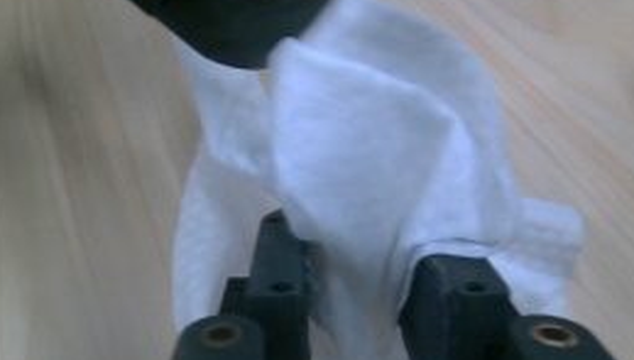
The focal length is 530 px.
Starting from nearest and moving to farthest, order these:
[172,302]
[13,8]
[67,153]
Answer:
[172,302] < [67,153] < [13,8]

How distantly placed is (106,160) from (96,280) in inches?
1.59

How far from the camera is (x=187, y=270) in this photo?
0.129 m

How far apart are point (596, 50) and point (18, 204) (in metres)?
0.177

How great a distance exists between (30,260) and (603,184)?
0.509 ft

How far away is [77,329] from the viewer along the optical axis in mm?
134

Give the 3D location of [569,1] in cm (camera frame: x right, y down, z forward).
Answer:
(7.7, -5.5, 16.9)

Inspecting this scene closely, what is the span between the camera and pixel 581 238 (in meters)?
0.121

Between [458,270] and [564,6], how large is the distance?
12.8 cm

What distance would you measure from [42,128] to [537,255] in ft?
0.508

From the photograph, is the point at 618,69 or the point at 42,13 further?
the point at 42,13

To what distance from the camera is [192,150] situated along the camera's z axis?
0.160m

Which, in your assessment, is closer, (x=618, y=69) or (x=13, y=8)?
(x=618, y=69)

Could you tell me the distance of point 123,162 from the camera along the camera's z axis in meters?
0.162

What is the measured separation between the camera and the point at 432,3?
0.177m

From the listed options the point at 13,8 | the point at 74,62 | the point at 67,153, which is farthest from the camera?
the point at 13,8

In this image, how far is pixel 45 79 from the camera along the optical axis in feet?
0.621

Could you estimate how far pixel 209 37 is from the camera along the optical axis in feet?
0.254

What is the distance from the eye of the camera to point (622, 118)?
0.143 m

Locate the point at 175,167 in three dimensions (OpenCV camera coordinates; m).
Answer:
(-0.042, -0.003, 0.158)

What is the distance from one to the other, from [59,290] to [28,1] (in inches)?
5.32

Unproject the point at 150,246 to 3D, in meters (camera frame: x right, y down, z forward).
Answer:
(-0.046, 0.018, 0.144)

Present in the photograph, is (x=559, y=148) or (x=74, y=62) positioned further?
(x=74, y=62)
